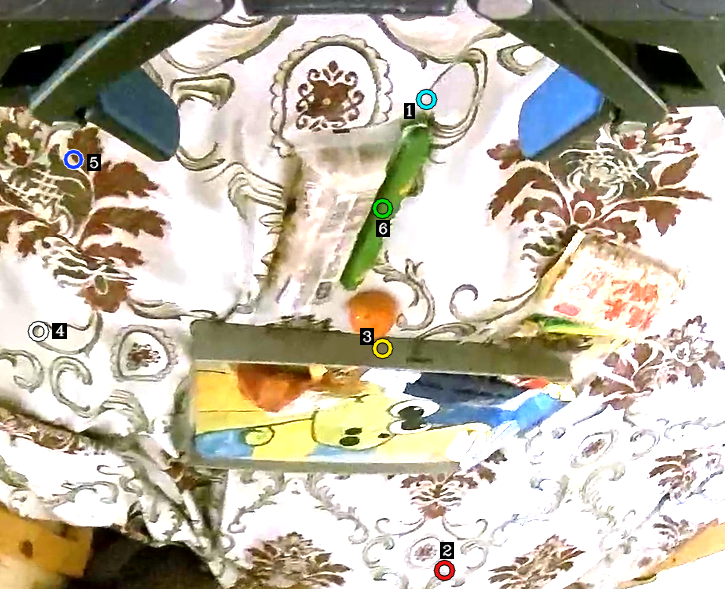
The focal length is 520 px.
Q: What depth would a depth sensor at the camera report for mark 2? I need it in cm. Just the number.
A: 76.0
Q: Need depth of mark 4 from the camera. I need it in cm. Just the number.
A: 37.1
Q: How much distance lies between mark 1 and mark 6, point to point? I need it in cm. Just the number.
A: 7.8
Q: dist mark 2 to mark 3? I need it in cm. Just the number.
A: 52.7
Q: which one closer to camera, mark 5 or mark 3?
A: mark 5
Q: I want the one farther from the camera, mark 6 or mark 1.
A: mark 6
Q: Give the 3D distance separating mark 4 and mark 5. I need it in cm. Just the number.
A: 17.3
